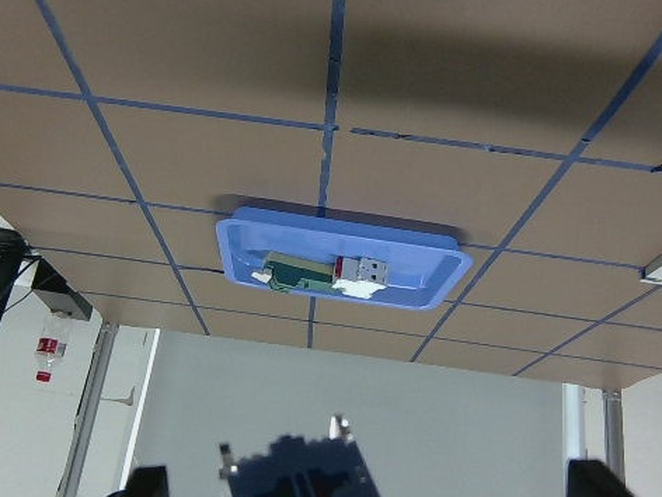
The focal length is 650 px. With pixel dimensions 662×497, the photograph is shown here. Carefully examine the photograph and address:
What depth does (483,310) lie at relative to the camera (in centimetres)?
111.2

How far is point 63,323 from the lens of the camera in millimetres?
1514

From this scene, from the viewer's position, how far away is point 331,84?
0.570 metres

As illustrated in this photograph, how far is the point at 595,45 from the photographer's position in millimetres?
489

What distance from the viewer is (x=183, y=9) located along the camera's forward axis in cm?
50.1

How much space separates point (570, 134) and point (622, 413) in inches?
44.81

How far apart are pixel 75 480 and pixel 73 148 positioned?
0.921m

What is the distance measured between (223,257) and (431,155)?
1.264 feet

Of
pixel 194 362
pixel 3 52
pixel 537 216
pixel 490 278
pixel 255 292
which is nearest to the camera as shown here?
pixel 3 52

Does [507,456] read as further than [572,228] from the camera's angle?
Yes

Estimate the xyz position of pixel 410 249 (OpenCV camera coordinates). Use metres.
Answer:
(0.108, 0.001, 0.884)

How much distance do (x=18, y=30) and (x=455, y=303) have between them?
77.3 centimetres

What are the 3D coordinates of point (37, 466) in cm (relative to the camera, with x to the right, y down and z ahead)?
(-110.0, 81.7, 242.2)

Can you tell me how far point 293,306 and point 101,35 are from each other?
2.434ft

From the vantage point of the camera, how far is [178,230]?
0.928 m

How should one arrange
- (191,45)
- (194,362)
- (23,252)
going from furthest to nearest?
(194,362), (23,252), (191,45)

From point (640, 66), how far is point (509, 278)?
487 mm

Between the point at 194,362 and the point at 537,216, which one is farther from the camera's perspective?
the point at 194,362

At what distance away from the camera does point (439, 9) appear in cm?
47.2

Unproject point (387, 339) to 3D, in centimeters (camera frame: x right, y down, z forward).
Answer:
(11.8, 18.8, 135.5)

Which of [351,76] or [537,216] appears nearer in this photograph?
[351,76]

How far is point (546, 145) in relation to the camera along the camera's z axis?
62.1 cm

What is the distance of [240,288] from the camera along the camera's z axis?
1147 millimetres
